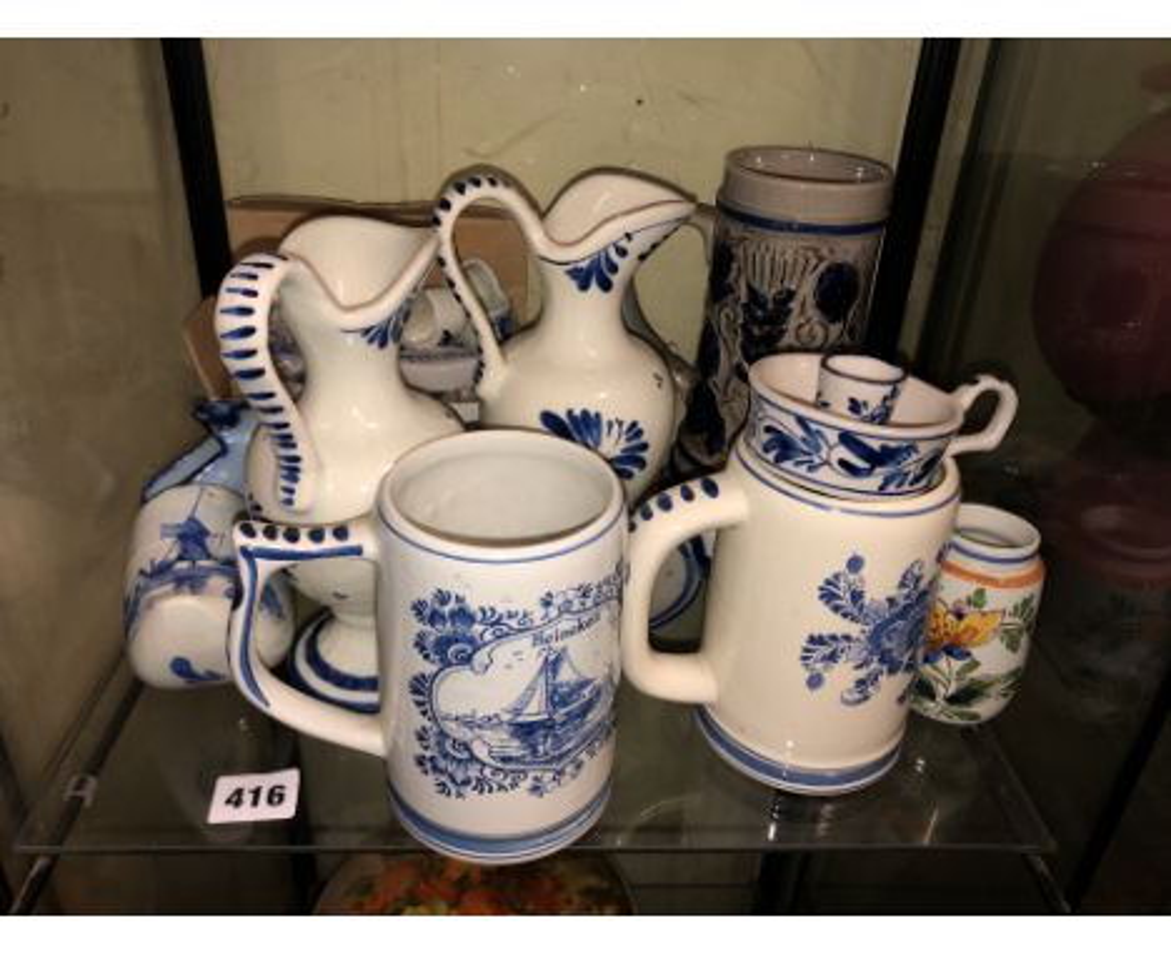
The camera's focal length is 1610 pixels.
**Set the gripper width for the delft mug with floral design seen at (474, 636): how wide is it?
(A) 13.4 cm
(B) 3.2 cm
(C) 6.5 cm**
(A) 13.4 cm

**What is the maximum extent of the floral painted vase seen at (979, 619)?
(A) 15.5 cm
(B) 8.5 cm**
(B) 8.5 cm

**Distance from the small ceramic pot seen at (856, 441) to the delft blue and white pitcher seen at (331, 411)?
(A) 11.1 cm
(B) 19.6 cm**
(B) 19.6 cm

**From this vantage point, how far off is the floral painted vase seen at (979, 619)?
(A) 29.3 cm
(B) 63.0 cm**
(B) 63.0 cm

